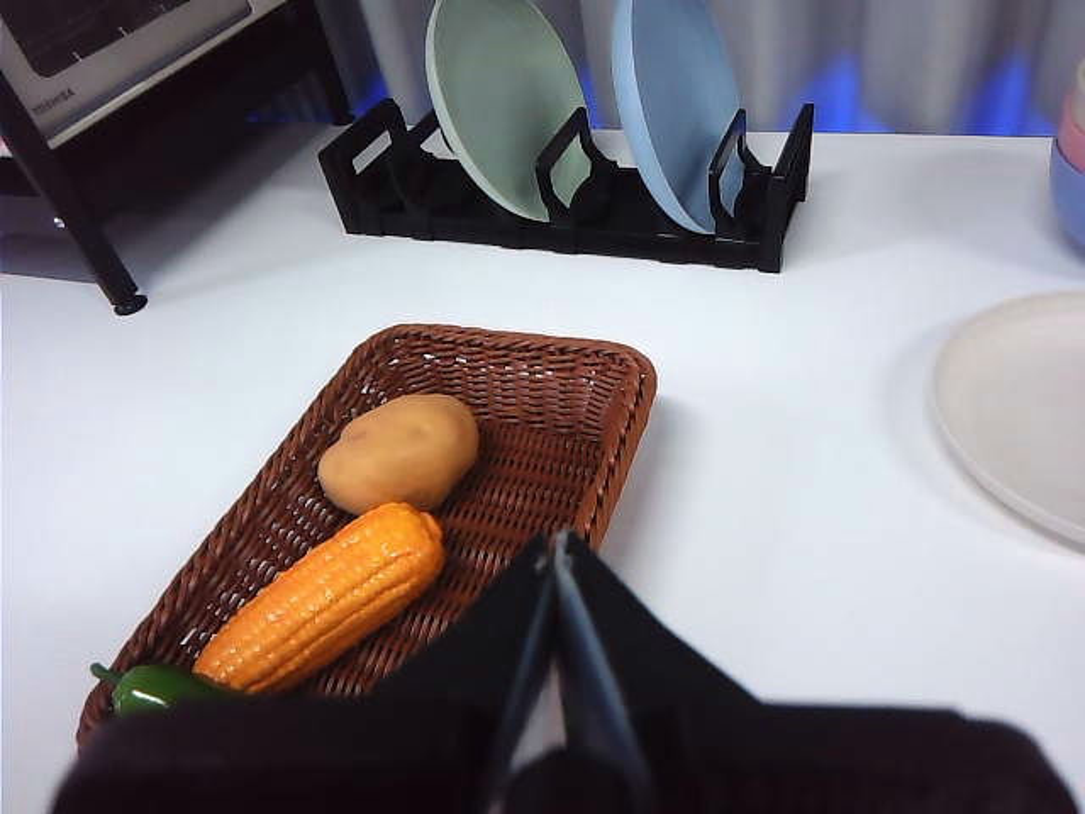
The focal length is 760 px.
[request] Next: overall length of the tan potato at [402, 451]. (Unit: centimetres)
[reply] 8.5 centimetres.
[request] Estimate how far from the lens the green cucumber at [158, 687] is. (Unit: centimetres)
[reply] 32.5 centimetres.
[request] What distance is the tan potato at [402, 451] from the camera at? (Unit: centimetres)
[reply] 40.1 centimetres.
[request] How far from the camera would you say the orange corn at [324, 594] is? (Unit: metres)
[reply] 0.359 metres.
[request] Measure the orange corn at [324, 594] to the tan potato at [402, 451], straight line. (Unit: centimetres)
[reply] 8.1 centimetres.
